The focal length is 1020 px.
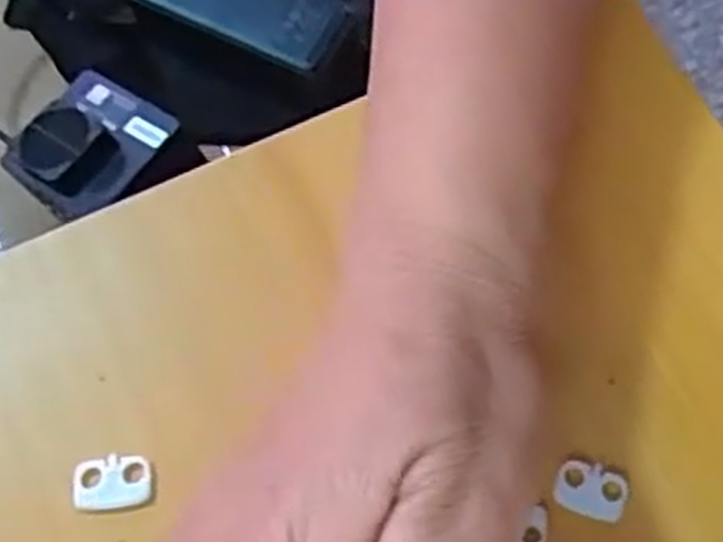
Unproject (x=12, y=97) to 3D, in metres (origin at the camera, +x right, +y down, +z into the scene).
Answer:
(-0.210, -0.107, 0.656)

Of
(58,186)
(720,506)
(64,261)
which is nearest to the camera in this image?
(720,506)

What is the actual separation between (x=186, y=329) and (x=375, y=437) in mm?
103

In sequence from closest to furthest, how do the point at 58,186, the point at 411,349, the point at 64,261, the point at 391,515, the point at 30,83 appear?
the point at 391,515, the point at 411,349, the point at 64,261, the point at 58,186, the point at 30,83

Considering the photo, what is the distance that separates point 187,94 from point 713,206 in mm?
440

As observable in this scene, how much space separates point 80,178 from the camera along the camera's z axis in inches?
22.11

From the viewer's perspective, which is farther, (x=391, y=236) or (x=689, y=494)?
(x=689, y=494)

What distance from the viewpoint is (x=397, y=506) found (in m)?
0.19

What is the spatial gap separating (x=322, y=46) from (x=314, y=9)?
0.89 inches

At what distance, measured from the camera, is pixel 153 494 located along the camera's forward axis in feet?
0.88

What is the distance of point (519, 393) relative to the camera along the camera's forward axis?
0.690 feet

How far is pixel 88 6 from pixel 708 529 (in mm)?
533

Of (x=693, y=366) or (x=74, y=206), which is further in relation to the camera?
(x=74, y=206)

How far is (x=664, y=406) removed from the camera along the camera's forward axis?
0.874 ft

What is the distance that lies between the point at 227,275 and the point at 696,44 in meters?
0.76

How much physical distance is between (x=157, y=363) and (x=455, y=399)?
4.26 inches

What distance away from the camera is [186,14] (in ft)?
2.02

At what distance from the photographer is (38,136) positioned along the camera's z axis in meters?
0.57

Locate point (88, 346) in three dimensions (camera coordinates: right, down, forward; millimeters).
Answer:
(-71, 19, 284)

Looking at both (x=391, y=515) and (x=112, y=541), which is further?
(x=112, y=541)

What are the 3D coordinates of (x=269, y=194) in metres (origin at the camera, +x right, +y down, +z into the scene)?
(-0.026, -0.022, 0.298)

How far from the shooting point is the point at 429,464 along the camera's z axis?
0.627 feet

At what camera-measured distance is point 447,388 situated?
20.1cm
